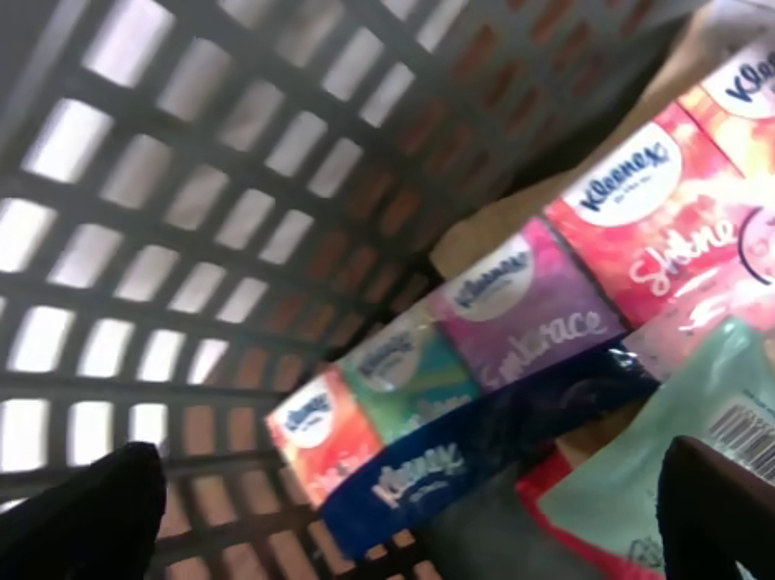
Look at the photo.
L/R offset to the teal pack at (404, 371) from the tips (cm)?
right: 0.8 centimeters
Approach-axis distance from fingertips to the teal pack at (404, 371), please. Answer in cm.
approx. 9.9 centimeters
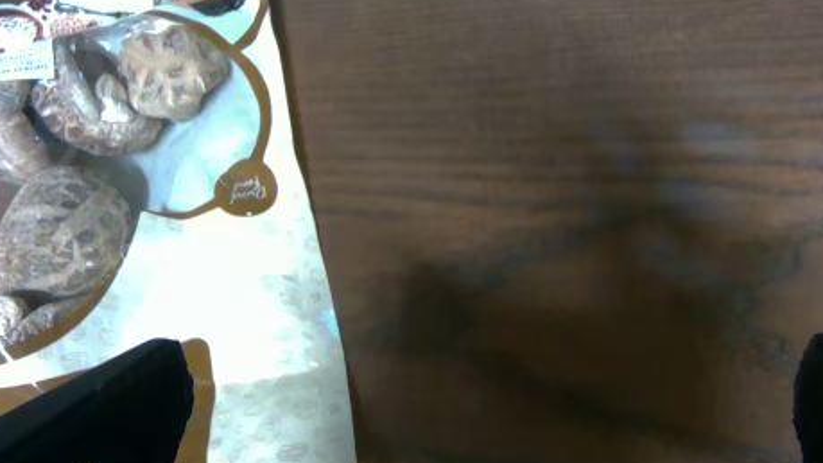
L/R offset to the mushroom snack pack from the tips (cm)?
left: 13.8 centimeters
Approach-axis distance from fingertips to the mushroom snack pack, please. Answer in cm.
approx. 13.4 centimeters
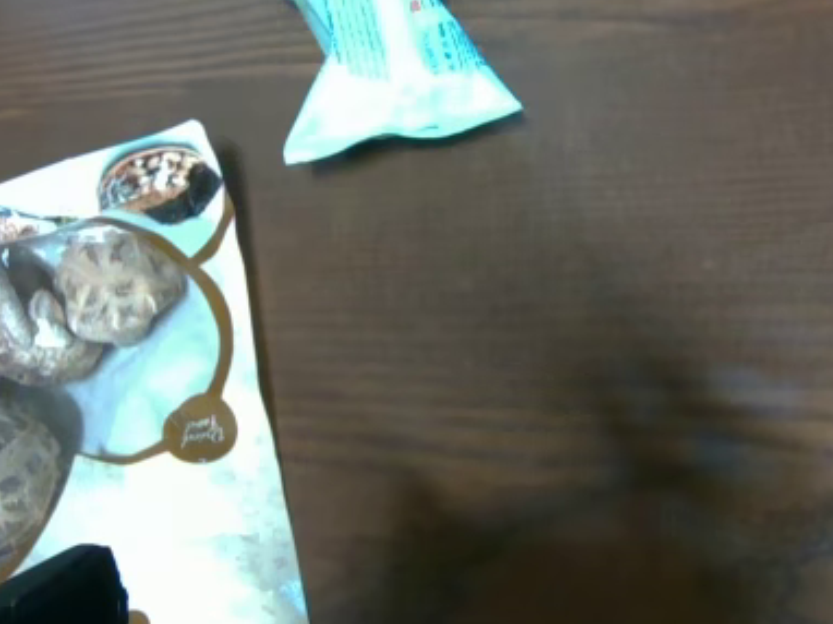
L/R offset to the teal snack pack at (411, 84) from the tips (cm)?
left: 1.6 centimeters
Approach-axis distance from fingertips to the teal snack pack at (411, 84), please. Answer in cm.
approx. 19.9 centimeters
